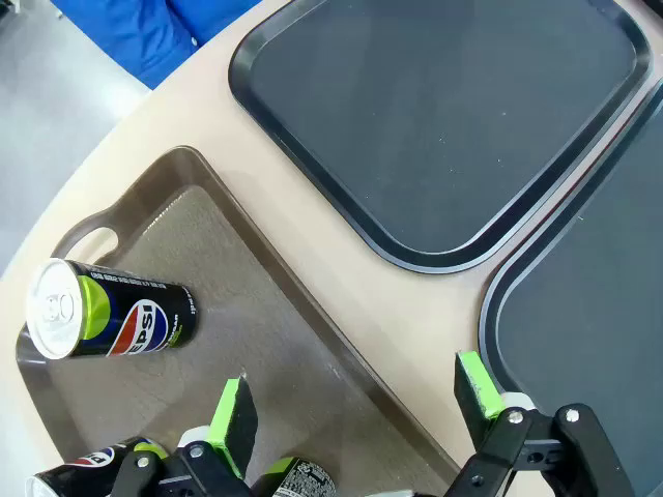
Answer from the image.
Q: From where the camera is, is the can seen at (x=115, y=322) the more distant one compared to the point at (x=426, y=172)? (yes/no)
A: No.
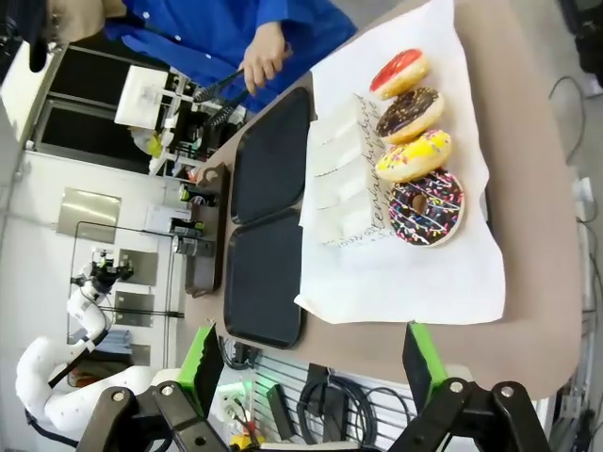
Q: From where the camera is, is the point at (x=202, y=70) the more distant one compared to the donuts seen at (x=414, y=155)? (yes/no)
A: Yes.
